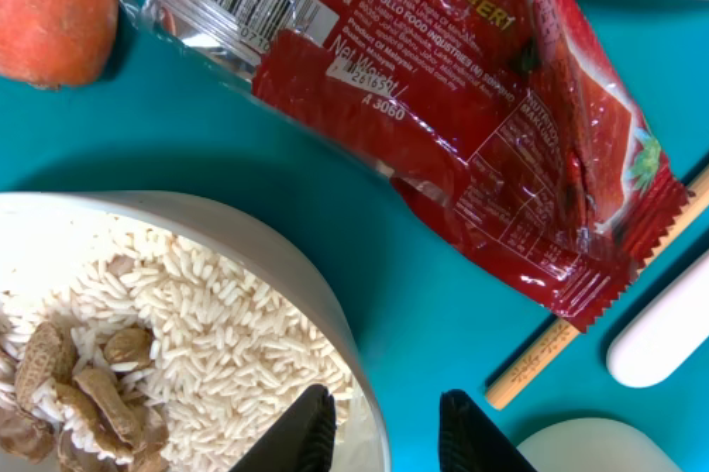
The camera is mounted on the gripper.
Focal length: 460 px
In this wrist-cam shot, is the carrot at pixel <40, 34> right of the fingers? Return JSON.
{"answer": false}
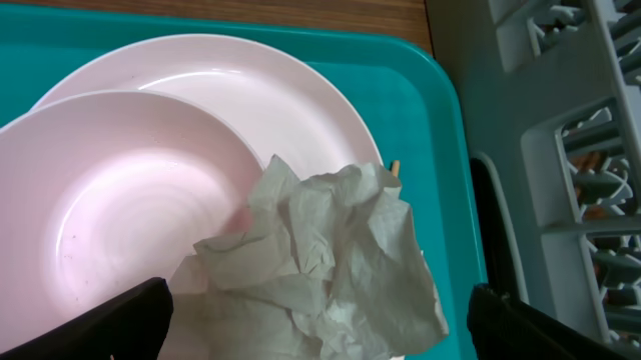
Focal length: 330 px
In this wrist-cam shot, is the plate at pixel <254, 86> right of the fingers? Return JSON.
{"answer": false}
